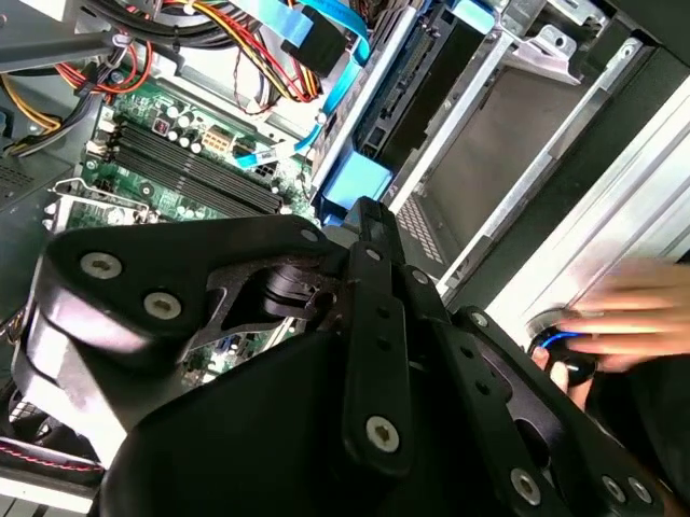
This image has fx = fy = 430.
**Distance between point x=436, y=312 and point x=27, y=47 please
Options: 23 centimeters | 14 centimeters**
23 centimeters

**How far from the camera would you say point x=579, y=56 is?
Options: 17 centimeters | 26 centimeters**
17 centimeters

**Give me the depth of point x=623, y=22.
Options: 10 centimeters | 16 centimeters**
16 centimeters

